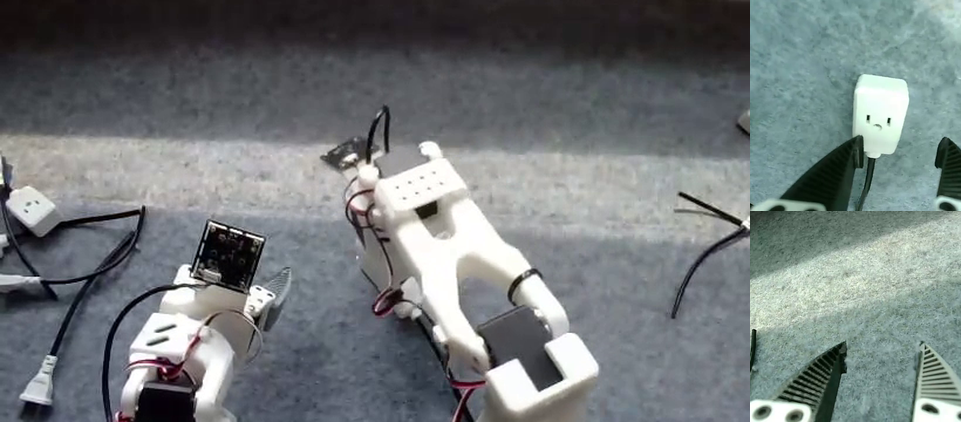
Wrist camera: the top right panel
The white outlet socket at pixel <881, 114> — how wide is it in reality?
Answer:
Looks like 3.1 cm.
